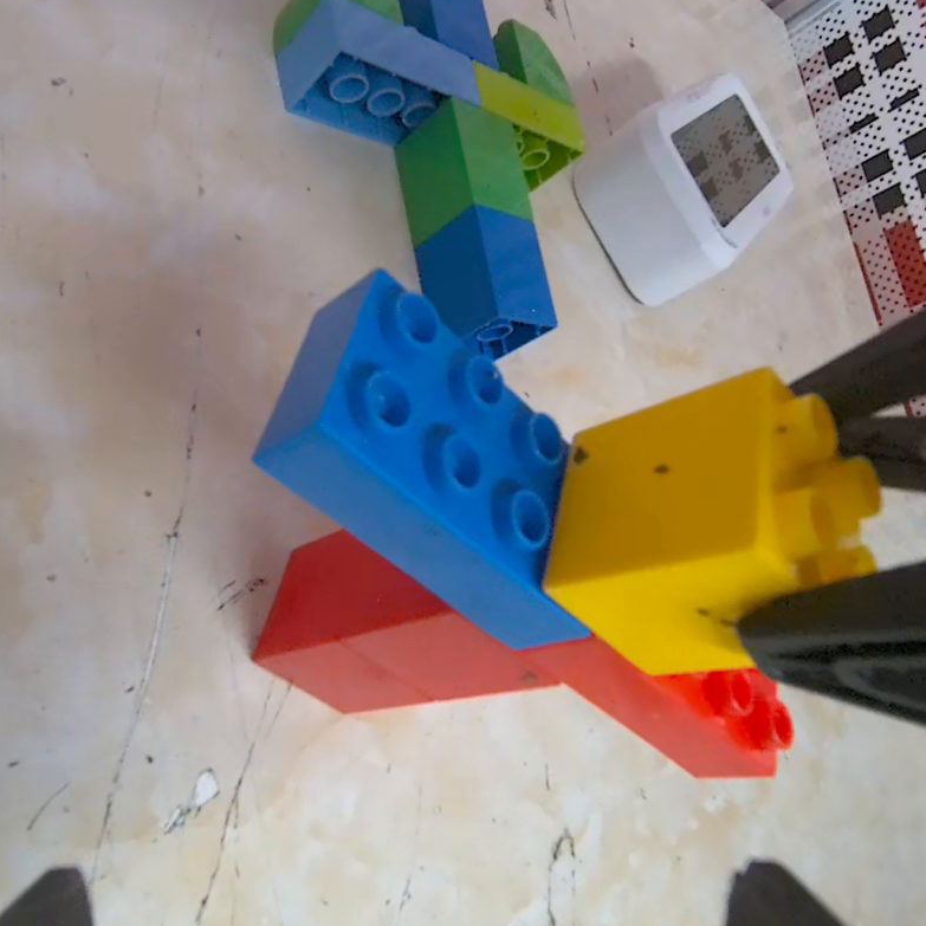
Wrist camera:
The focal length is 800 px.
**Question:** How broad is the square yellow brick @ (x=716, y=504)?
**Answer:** 4.8 centimeters

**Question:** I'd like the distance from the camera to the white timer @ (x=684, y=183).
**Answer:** 34.6 centimeters

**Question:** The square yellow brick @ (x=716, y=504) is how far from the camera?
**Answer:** 11.7 centimeters

